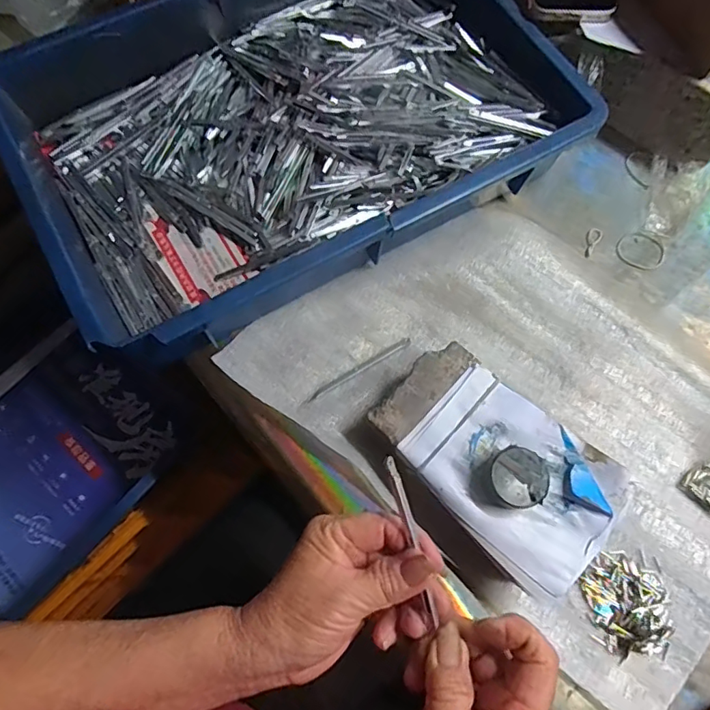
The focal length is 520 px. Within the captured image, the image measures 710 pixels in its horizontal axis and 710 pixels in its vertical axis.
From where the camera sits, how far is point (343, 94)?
444 millimetres

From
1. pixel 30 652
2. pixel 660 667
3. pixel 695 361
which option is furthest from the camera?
pixel 695 361

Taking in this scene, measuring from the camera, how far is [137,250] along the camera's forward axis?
0.42 m

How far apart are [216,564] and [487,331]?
31.3 centimetres

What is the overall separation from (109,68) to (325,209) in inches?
8.78

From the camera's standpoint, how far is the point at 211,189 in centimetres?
44.5

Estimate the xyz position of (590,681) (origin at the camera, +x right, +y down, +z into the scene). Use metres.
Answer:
(0.158, 0.219, 0.348)

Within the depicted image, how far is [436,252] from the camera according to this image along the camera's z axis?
0.43m

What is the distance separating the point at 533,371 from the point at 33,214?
0.39 m

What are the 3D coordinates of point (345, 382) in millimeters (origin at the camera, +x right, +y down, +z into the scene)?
(-8, 22, 408)

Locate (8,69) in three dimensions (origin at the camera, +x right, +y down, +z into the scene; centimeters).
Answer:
(-26.9, -22.2, 40.3)

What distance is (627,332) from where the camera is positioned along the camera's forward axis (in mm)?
417

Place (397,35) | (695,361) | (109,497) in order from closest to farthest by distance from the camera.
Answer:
(695,361) < (397,35) < (109,497)

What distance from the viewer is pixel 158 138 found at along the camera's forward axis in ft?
1.47

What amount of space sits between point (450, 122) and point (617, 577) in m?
0.37

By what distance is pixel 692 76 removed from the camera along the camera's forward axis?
1.360 ft

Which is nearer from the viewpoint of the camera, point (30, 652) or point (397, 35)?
point (30, 652)

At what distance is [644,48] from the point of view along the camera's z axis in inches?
16.70

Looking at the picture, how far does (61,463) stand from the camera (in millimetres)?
631

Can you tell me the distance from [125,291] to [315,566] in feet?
0.87

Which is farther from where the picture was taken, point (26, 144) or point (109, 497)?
point (109, 497)

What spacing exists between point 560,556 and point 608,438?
0.11 m
